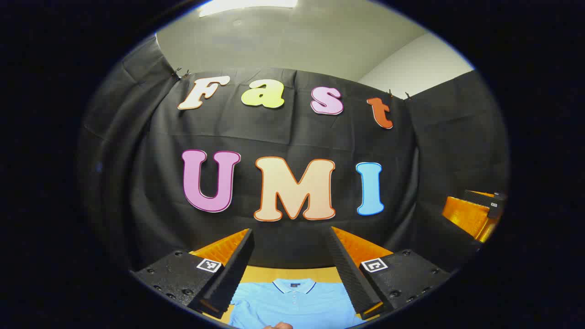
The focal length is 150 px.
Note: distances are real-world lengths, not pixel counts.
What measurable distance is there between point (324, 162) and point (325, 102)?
1.366ft

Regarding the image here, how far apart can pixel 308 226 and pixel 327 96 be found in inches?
31.43

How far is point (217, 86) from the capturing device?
0.72m

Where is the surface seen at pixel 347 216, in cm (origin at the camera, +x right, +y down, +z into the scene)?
(24.0, 24.6, 57.3)

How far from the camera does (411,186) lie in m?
0.63

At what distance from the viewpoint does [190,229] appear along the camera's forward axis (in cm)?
50.4

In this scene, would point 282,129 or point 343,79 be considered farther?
point 343,79

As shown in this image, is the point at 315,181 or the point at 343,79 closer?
the point at 315,181

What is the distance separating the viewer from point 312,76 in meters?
0.81

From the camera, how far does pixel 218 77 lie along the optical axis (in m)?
0.75

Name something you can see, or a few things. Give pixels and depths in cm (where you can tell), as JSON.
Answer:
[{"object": "wooden table", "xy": [265, 275], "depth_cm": 47.0}, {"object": "black cloth wall", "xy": [292, 137], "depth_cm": 66.8}, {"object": "light blue polo shirt", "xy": [292, 301]}]

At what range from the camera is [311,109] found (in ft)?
2.39

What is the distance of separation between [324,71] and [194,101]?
93.99 inches

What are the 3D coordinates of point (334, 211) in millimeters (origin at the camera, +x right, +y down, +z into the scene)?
(181, 217, 575)

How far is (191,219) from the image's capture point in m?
0.51

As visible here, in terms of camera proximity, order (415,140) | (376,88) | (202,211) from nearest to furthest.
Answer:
1. (202,211)
2. (415,140)
3. (376,88)

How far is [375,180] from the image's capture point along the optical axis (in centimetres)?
61.0

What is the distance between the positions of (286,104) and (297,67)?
2.08 m
